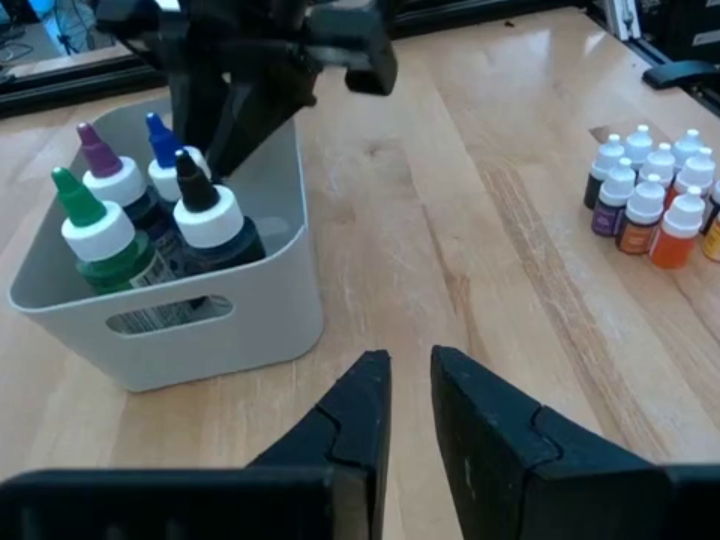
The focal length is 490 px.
- the small orange bottle @ (675, 234) lateral offset: Right: 16 cm
- axial distance tip to the small orange bottle @ (675, 234): 15 cm
